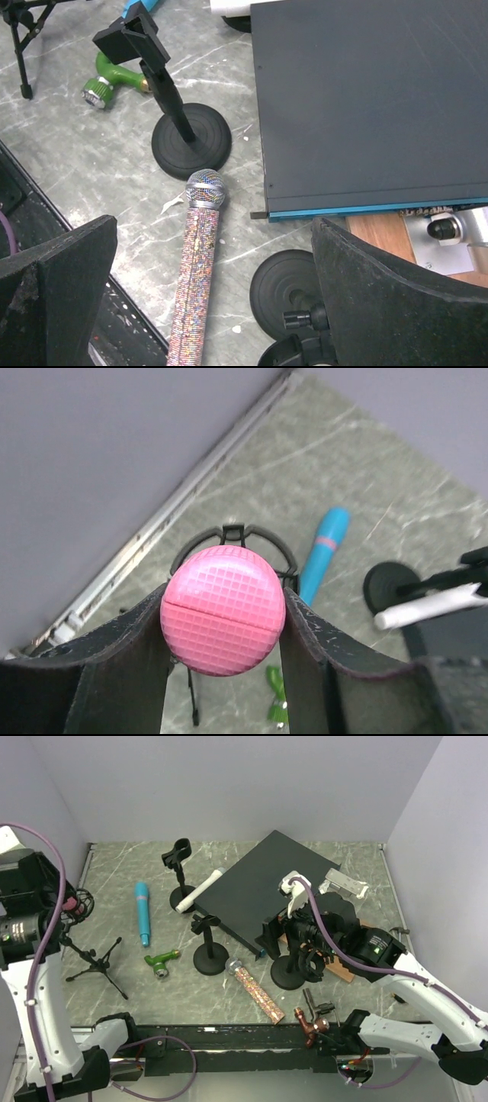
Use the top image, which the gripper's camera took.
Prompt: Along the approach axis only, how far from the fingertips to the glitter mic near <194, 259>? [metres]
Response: Around 0.096 m

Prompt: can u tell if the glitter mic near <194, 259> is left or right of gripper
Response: Left

